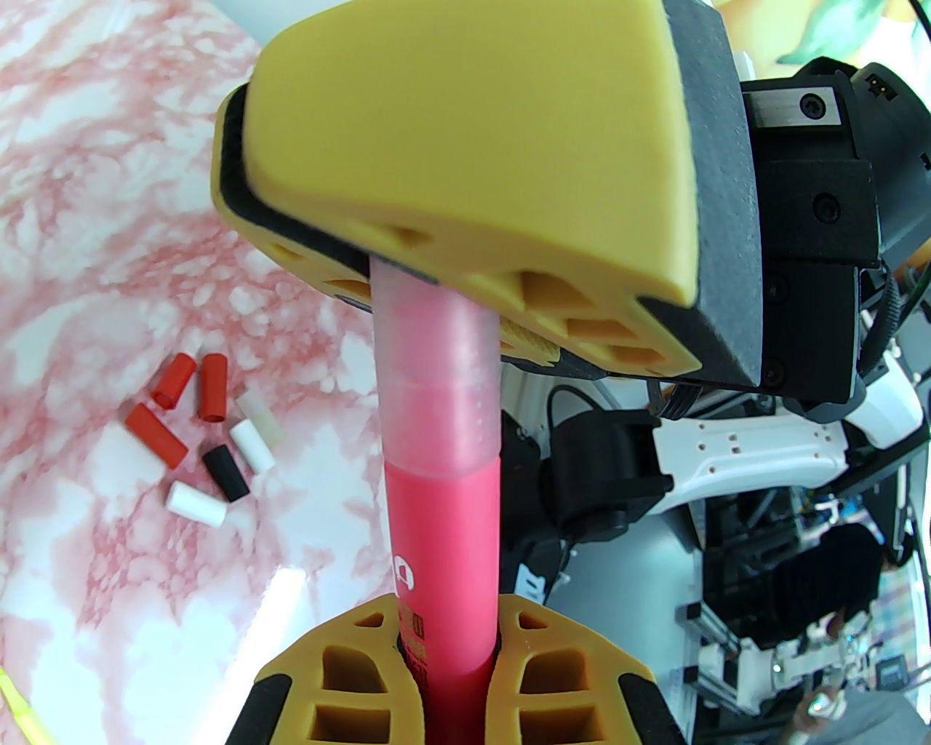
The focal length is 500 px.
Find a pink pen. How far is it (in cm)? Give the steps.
Position in the image: (442, 501)
Edges: (387, 504), (499, 500)
Size in the image = √((499 − 387)² + (504 − 500)²) = 112 px
True size ≈ 1.4 cm
Distance from the camera = focal length × true size ÷ size in the image = 500 × 1.4 ÷ 112 = 6.2 cm
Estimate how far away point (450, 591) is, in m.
0.061
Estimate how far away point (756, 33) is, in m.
0.327
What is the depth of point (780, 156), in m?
0.069
